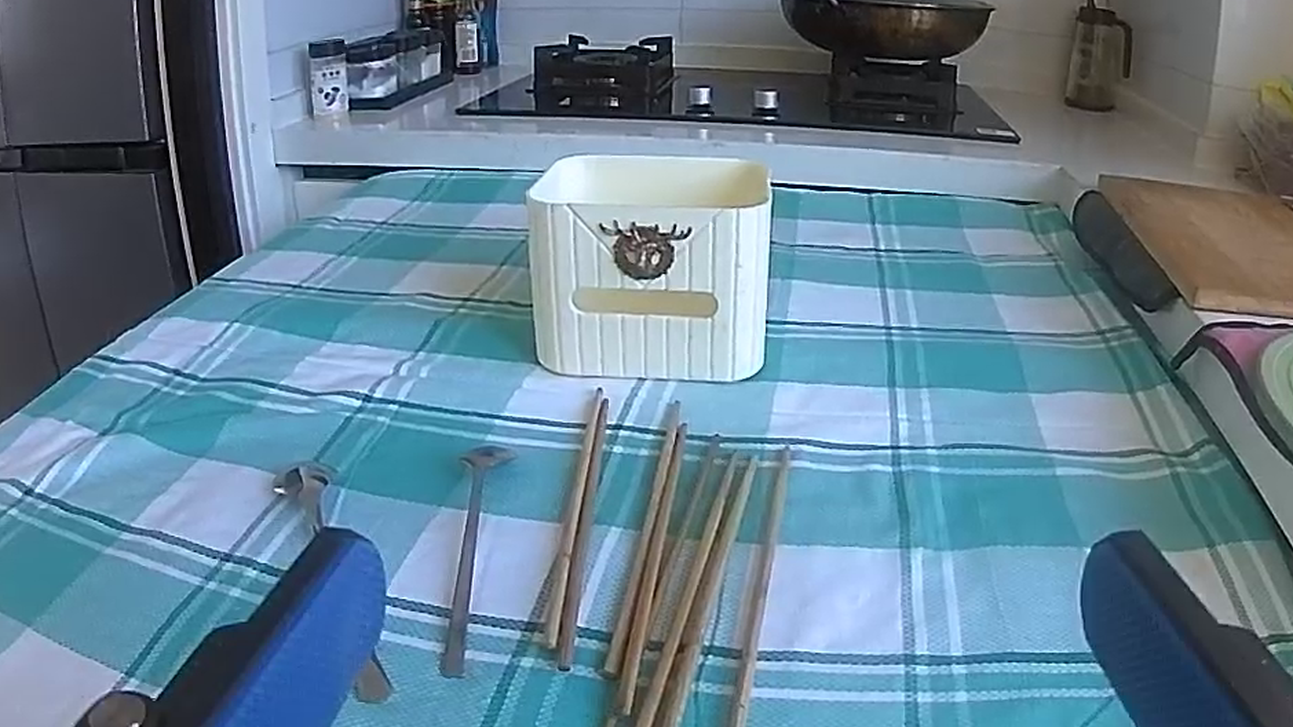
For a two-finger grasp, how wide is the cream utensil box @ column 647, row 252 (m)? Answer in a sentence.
The breadth of the cream utensil box @ column 647, row 252 is about 0.155 metres.
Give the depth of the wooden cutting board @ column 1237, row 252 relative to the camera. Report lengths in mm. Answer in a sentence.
From the viewpoint of this photo, the wooden cutting board @ column 1237, row 252 is 611 millimetres away.
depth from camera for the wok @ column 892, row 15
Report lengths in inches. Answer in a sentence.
Seen from the camera, the wok @ column 892, row 15 lies at a depth of 41.7 inches.
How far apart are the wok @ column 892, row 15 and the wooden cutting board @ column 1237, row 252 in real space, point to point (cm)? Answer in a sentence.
As the crow flies, the wok @ column 892, row 15 to the wooden cutting board @ column 1237, row 252 is 59.1 centimetres.
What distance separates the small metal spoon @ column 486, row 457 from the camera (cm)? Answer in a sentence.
The small metal spoon @ column 486, row 457 sits 46.5 centimetres from the camera.
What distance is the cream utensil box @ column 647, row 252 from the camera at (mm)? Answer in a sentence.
The range from the camera to the cream utensil box @ column 647, row 252 is 535 millimetres.
